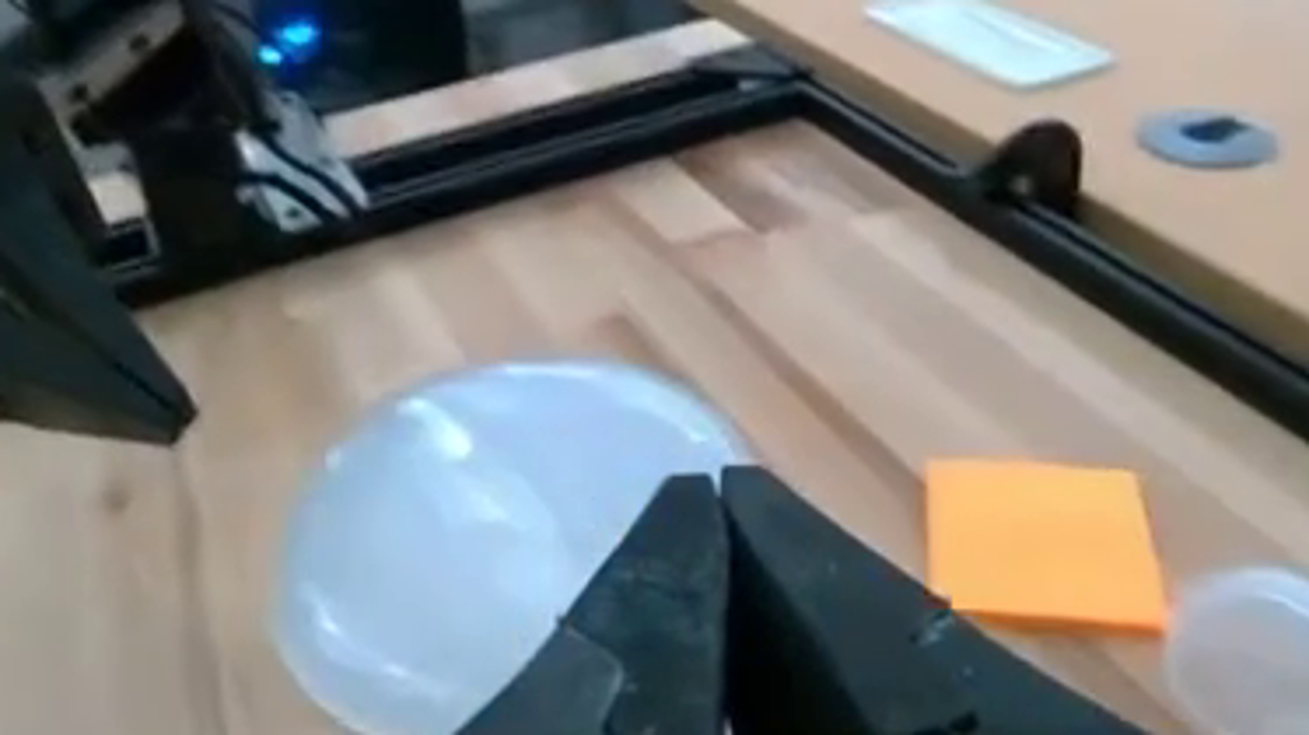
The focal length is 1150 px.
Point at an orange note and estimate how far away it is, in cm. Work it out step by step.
Position in the image: (1048, 547)
Opposite edges: (925, 538), (1156, 551)
Size in pixels = sqrt((1156 - 925)^2 + (551 - 538)^2) = 231 px
Physical size ≈ 7.8 cm
Distance from the camera = focal length * physical size / size in pixels = 1150 * 7.8 / 231 = 38.8 cm
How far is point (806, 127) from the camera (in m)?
0.712
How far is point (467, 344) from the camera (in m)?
0.548
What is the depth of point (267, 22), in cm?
249.5
